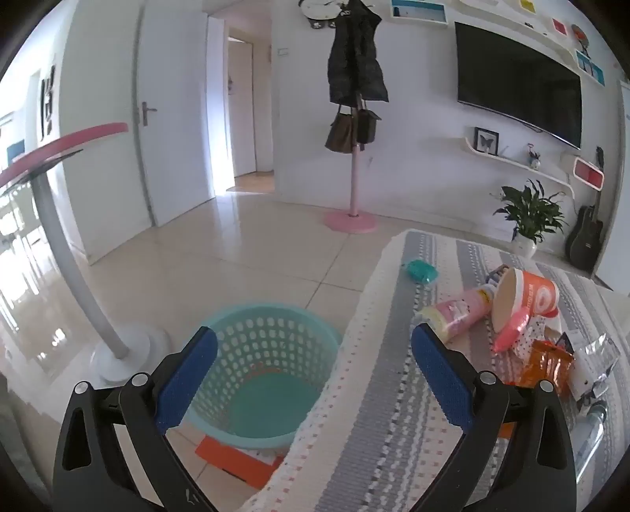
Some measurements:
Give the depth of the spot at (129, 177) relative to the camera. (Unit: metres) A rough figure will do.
I'd say 1.33 m.
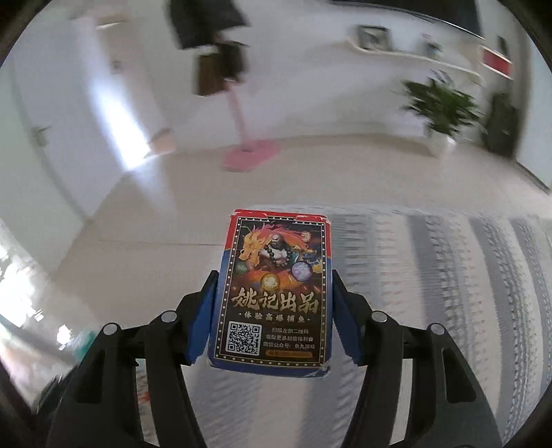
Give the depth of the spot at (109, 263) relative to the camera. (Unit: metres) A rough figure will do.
I'd say 0.92 m.
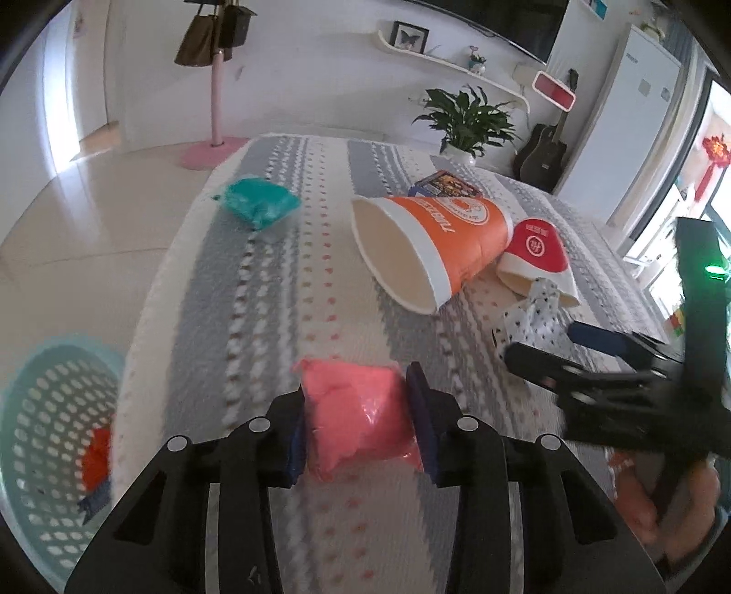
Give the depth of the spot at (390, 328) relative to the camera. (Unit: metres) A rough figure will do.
I'd say 0.17 m.
